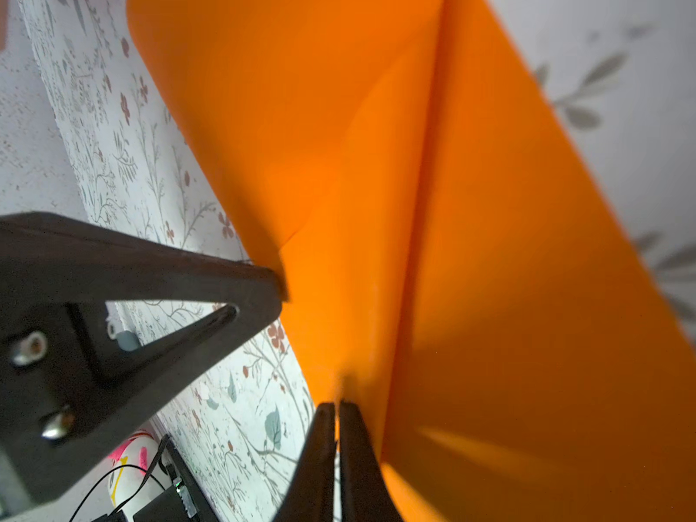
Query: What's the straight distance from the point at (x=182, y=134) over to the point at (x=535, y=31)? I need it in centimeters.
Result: Roughly 13.8 cm.
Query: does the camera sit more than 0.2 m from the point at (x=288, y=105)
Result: Nope.
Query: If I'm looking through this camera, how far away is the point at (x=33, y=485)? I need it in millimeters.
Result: Roughly 70 mm.
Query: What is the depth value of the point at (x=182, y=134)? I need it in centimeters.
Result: Roughly 13.0 cm.
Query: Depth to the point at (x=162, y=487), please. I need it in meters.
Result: Roughly 0.416 m.
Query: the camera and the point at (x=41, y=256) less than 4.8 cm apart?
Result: Nope.
